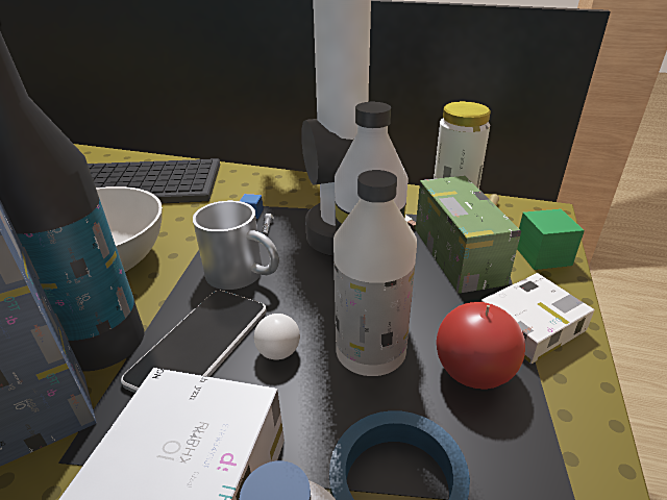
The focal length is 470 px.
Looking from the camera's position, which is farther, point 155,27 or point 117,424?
point 155,27

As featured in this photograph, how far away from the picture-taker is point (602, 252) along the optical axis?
5.726ft

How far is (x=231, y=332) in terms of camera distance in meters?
0.468

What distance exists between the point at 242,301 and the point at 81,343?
151mm

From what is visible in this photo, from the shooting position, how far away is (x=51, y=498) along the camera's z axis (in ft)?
1.141

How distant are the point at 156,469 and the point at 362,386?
184mm

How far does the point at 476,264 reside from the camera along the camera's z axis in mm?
501

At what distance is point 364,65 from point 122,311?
0.335m

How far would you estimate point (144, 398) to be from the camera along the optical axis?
13.26 inches

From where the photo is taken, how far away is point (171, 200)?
2.315 ft

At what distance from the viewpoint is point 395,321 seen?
396mm

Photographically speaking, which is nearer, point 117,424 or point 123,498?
point 123,498

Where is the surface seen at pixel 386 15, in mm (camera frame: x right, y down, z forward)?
(89, -391, 773)

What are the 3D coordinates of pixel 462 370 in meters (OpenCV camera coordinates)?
(0.108, 0.100, 0.384)

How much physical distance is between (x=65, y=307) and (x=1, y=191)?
0.109m

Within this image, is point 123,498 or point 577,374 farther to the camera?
point 577,374

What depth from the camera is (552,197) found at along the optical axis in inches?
33.75
